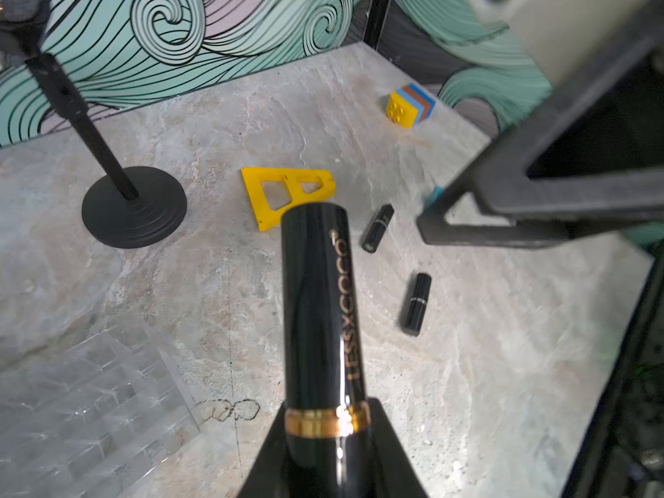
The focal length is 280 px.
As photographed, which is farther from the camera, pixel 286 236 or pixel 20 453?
pixel 20 453

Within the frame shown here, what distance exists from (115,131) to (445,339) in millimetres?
534

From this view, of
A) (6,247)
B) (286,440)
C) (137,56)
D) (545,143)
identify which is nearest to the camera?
(286,440)

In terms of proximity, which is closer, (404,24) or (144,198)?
(144,198)

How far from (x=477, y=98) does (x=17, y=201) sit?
0.80 meters

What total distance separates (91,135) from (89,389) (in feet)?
0.73

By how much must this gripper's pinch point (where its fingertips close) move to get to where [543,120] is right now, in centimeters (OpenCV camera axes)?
(6.8, -9.0, -0.4)

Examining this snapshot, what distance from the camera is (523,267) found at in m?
0.42

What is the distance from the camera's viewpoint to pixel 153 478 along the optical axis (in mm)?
231

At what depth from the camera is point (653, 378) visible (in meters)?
0.35

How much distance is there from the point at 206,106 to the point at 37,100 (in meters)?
0.21

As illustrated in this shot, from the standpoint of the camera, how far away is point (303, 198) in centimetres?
39.2

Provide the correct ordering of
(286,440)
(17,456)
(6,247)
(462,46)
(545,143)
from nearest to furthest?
(286,440)
(545,143)
(17,456)
(6,247)
(462,46)

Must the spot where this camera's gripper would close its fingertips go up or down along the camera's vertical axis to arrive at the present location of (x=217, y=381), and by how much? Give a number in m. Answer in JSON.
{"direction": "down", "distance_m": 0.072}

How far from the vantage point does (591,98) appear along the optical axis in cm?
9.0

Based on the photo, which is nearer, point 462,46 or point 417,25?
point 462,46

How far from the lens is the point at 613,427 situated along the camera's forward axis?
1.045 ft

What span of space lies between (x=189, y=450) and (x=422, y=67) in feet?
2.63

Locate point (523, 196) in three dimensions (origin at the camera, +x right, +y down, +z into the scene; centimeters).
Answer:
(6.1, -1.5, 9.0)

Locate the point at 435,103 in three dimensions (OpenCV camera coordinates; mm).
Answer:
(201, -265, 551)

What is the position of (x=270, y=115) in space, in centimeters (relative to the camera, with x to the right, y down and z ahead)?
(-10.8, -21.6, 49.1)

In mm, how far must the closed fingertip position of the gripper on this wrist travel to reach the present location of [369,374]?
227

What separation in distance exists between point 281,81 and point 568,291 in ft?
1.94

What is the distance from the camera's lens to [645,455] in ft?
1.00

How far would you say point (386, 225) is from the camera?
0.39 meters

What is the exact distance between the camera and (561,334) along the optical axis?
0.38m

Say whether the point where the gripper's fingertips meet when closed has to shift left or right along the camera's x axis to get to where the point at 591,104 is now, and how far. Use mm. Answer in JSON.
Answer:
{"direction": "right", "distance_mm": 84}
